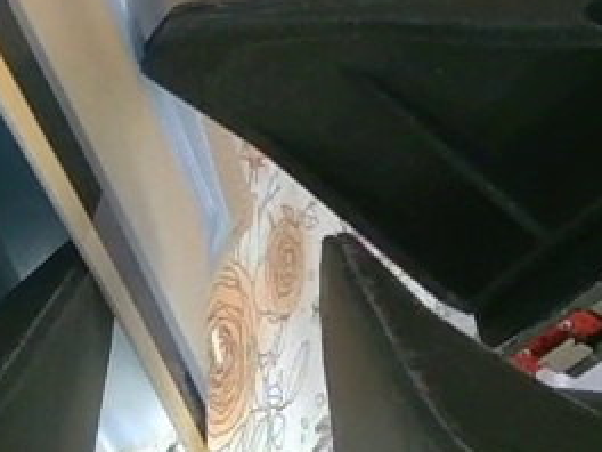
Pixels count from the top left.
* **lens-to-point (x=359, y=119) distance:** 7 inches
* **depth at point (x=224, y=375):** 9 inches
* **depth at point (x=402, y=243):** 8 inches
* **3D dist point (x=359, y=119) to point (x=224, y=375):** 3 inches
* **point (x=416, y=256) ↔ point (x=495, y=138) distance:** 1 inch
